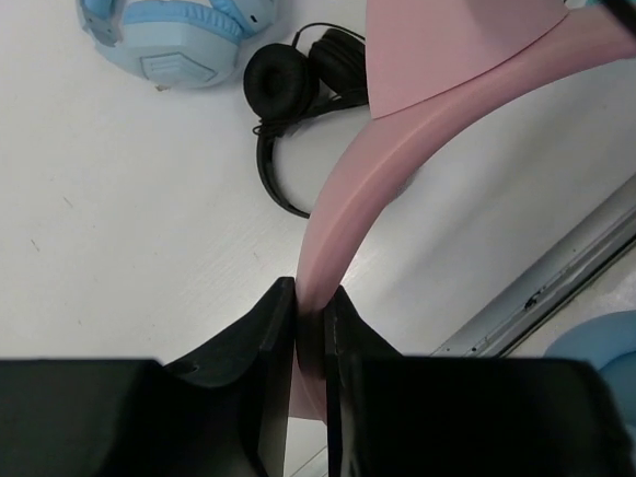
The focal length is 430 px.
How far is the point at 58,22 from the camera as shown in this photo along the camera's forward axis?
19.20 inches

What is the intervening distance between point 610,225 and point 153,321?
1.470 ft

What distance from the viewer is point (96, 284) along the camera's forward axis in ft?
1.541

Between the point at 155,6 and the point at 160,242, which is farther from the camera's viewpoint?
the point at 160,242

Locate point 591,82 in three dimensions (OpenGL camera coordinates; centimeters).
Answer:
(24.2, 13.8, -37.2)

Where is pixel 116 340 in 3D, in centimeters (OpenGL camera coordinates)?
(-21.6, -11.0, -46.3)

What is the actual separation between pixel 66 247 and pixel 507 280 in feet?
1.512

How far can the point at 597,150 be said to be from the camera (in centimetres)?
37.0

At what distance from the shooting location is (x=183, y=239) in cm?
45.0

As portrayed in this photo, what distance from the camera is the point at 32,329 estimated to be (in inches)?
19.11

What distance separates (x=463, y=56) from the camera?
96 millimetres

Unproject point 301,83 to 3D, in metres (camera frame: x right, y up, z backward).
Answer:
(-0.014, 0.135, -0.375)

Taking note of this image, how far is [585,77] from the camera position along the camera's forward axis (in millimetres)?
373

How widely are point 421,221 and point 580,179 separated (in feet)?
0.467

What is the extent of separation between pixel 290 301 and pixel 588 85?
38.1cm

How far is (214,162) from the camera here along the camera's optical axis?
0.444 m

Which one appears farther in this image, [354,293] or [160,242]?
[160,242]

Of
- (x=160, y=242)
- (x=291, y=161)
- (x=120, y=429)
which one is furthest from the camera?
(x=160, y=242)

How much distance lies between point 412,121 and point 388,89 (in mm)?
13

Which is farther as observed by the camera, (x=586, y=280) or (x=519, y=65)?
(x=586, y=280)

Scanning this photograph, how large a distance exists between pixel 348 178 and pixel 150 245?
39.3cm

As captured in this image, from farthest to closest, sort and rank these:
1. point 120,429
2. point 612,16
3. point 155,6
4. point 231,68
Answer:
point 231,68
point 155,6
point 612,16
point 120,429

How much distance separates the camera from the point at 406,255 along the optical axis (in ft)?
1.318
